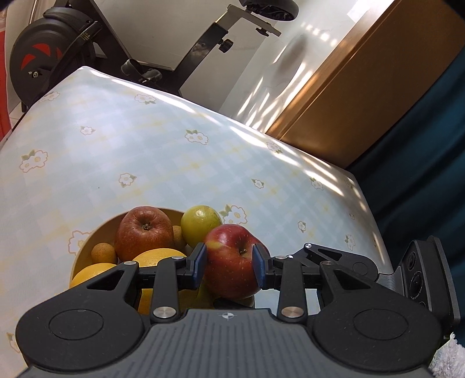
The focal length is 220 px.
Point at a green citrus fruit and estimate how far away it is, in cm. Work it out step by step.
Position in the image: (200, 224)
Edges: (183, 237), (213, 208)
Apparent size = sqrt((213 - 183)**2 + (237 - 208)**2) = 42 px
True size ~ 4.4 cm
Depth = focal length * true size / apparent size = 220 * 4.4 / 42 = 23.0 cm
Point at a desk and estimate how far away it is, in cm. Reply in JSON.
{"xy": [145, 160], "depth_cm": 29.9}
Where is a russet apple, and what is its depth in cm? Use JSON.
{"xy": [144, 233], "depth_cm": 17.9}
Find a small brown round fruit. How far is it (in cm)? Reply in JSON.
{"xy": [103, 253], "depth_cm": 17.4}
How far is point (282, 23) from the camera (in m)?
0.679
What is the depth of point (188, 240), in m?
0.219
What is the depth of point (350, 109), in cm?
48.9
